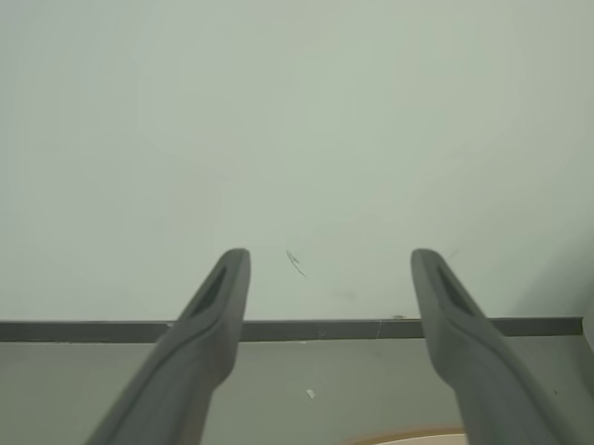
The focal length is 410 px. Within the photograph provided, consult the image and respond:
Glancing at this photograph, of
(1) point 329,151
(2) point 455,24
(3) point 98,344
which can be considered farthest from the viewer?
(3) point 98,344

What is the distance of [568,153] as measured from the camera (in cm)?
54.3

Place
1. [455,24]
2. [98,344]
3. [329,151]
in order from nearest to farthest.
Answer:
[455,24] < [329,151] < [98,344]

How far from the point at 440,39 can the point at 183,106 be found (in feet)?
1.051

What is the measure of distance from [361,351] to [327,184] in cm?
31.7

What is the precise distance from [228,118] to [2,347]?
525 mm

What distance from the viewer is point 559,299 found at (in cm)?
71.6

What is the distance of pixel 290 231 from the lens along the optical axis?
621 millimetres

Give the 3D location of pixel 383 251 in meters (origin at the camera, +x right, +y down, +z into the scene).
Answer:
(0.138, 0.046, 0.646)

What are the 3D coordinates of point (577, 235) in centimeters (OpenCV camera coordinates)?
(46.0, 2.2, 62.9)

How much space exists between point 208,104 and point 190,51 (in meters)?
0.065

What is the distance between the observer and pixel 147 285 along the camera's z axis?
2.228ft

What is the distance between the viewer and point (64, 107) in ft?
1.690

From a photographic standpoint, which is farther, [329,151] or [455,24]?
[329,151]

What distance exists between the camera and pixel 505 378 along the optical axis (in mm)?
68

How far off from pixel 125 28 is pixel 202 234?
11.37 inches

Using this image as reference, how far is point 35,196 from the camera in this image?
0.586 m

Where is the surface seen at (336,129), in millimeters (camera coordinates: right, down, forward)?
(52, -122, 529)

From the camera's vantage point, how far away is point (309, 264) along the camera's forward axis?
2.163 feet

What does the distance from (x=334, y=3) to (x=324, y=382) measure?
543 mm

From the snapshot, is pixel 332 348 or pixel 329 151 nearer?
pixel 329 151

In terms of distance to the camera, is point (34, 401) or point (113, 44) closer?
point (113, 44)

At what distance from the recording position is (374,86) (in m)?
0.495
